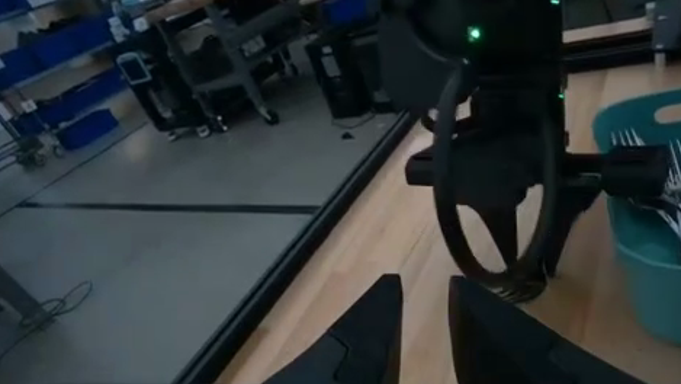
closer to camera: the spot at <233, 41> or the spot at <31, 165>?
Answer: spot at <233, 41>
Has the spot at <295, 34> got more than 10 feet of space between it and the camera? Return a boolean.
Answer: True
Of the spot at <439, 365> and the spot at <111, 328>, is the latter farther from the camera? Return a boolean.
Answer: True
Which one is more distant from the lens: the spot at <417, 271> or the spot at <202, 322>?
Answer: spot at <202, 322>
